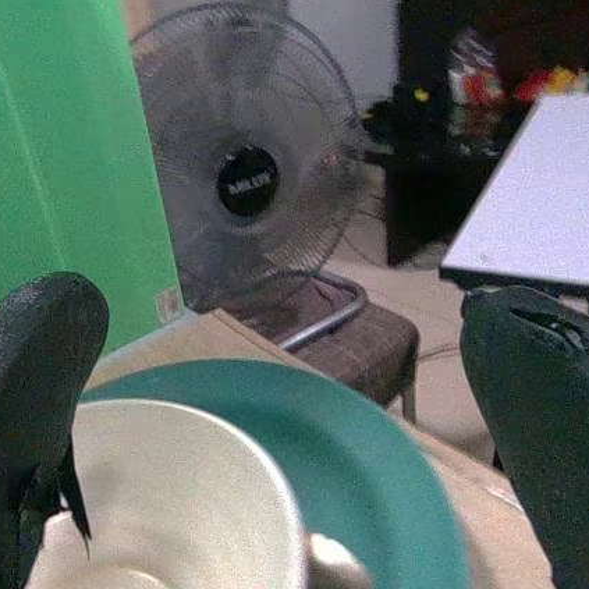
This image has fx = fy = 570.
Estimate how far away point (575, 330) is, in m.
0.076
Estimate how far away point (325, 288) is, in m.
0.874
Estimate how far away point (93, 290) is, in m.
0.097
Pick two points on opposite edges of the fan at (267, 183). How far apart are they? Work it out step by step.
Physical size ≈ 42.3 cm
Edges: (229, 1), (290, 293)
Apparent size = √((290 − 229)² + (293 − 1)²) = 298 px
